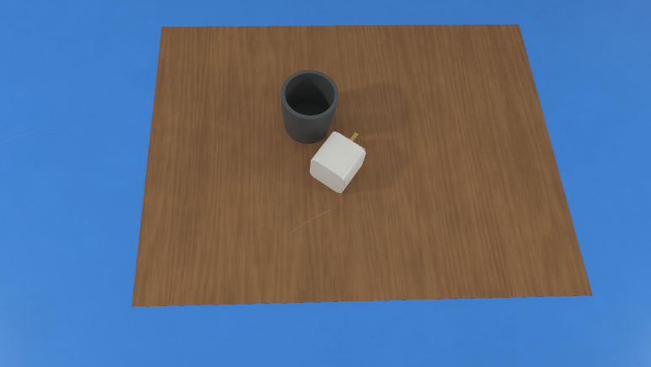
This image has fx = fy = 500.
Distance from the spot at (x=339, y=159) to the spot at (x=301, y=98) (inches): 3.8 in
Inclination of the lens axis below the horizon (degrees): 67 degrees
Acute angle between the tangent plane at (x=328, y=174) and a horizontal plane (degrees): 89 degrees
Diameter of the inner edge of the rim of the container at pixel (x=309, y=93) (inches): 2.0 in
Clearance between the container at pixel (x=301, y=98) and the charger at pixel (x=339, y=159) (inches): 0.4 in
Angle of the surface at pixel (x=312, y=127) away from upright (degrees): 3 degrees
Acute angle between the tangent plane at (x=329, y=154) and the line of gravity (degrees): 90 degrees
